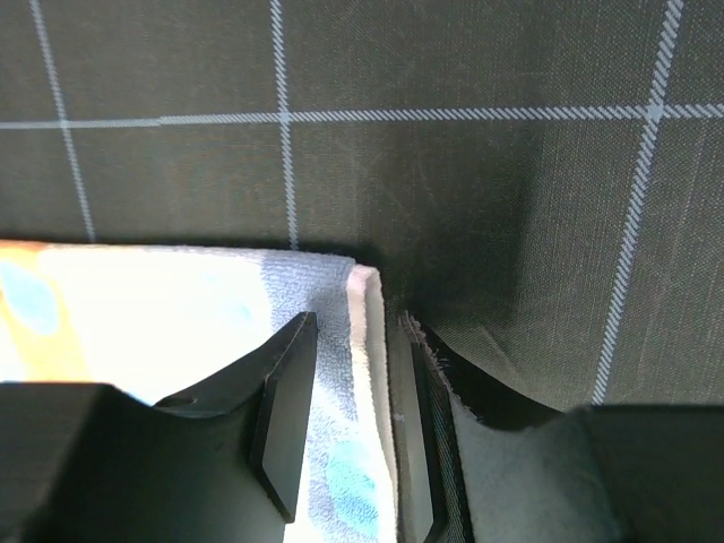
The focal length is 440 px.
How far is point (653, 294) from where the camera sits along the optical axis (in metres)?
0.120

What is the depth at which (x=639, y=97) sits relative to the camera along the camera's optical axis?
0.106 m

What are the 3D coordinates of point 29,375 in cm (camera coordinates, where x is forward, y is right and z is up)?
(24.9, -19.0, -5.9)

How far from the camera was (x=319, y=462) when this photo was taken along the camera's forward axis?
0.181 metres

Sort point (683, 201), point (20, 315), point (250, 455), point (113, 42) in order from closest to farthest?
point (250, 455)
point (683, 201)
point (113, 42)
point (20, 315)

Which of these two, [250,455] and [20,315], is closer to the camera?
[250,455]

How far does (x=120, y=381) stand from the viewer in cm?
21.8

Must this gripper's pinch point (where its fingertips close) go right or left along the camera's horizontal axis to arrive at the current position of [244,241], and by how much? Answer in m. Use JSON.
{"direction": "left", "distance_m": 0.042}

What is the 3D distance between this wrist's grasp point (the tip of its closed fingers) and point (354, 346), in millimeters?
10

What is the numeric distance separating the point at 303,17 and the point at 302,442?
12.3 cm

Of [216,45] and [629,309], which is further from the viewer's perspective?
[216,45]

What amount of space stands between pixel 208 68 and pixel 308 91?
0.129ft

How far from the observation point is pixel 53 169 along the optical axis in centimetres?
19.8

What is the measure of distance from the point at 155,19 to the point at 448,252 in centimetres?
12.8

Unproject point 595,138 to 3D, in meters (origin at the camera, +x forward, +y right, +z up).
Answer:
(0.113, 0.060, 0.034)

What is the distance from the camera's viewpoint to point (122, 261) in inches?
7.38

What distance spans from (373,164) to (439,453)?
0.090 metres

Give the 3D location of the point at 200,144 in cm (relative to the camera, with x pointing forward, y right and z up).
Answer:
(16.1, -6.0, 4.6)

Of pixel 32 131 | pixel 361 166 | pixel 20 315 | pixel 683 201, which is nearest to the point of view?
pixel 683 201

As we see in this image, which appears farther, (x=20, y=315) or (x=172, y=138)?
(x=20, y=315)

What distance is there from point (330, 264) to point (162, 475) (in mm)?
107

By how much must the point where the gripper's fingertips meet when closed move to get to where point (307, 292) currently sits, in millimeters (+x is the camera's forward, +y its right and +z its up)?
(7, -17, 10)

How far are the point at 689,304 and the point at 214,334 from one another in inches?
6.43

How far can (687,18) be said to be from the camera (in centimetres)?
9.8

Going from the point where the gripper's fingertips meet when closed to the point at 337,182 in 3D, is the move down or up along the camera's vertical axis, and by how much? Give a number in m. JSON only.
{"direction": "up", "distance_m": 0.047}

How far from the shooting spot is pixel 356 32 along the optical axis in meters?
0.127

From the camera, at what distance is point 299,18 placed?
132 mm
